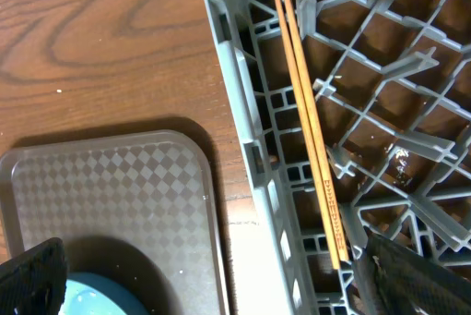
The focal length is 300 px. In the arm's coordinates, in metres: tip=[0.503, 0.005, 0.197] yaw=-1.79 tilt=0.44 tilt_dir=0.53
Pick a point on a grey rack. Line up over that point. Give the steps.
Grey rack: pixel (463, 240)
Where the gripper would land: (259, 189)
Error right in the picture ≈ 0.114 m
Error up in the picture ≈ -0.022 m
Picture right, in the arm's axes = (cos(yaw), sin(yaw)) = (cos(-1.79), sin(-1.79)) = (-0.217, -0.976)
Picture up, in the arm's axes = (-sin(yaw), cos(yaw)) = (0.976, -0.217)
Move = error right × picture right + error up × picture up = 0.114 × (-0.217, -0.976) + (-0.022) × (0.976, -0.217) = (-0.046, -0.106) m
Goal = tip + move = (0.503, 0.005) + (-0.046, -0.106) = (0.457, -0.101) m
Distance to move = √((-0.046)² + (-0.106)²) = 0.116 m
Lined up already (within 0.02 m)? 0.116 ≥ 0.02, so no
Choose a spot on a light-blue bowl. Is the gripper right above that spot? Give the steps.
Light-blue bowl: pixel (114, 302)
Where the gripper would land: (259, 189)
Error right in the picture ≈ -0.155 m
Error up in the picture ≈ -0.143 m
Picture right, in the arm's axes = (cos(yaw), sin(yaw)) = (cos(-1.79), sin(-1.79)) = (-0.217, -0.976)
Picture up, in the arm's axes = (-sin(yaw), cos(yaw)) = (0.976, -0.217)
Move = error right × picture right + error up × picture up = -0.155 × (-0.217, -0.976) + (-0.143) × (0.976, -0.217) = (-0.106, 0.182) m
Goal = tip + move = (0.503, 0.005) + (-0.106, 0.182) = (0.397, 0.187) m
Distance to move = √((-0.106)² + 0.182²) = 0.211 m
Lined up (within 0.02 m)? 0.211 ≥ 0.02, so no
